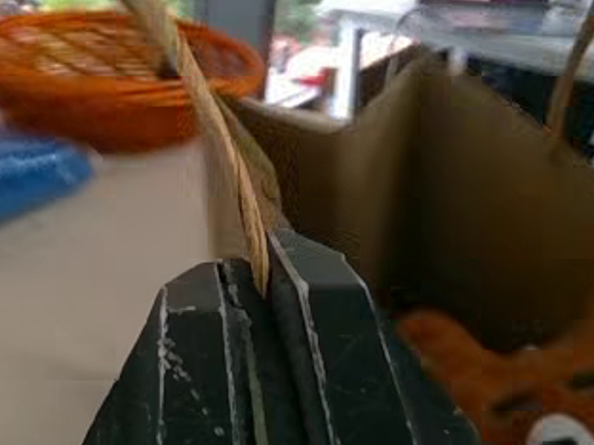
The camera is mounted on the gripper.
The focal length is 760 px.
Could you estimate how far the spot at [326, 284] is from the camera? (in centimetres)
Answer: Roughly 7.6 centimetres
Could you estimate how far the spot at [316, 371] is from the camera? (in centimetres)
Answer: Roughly 6.5 centimetres
Could you estimate how far the spot at [341, 339] is from the camera? (in centimetres)
Answer: Roughly 6.9 centimetres
Could you estimate how far the spot at [558, 375] is from the camera? (in centimetres)
Answer: Roughly 24.7 centimetres
Could you estimate how far the spot at [233, 381] is from the camera? (in centimetres)
Answer: Roughly 6.5 centimetres
Could you estimate how far the spot at [174, 333] is from the camera? (in centimetres)
Answer: Roughly 6.9 centimetres
What's the range from the camera to the spot at [14, 46]? (in centimetres)
Answer: Roughly 67.6 centimetres
The spot at [341, 339] is how far from the spot at [316, 371]? (in centimetres)
Answer: Roughly 0.5 centimetres
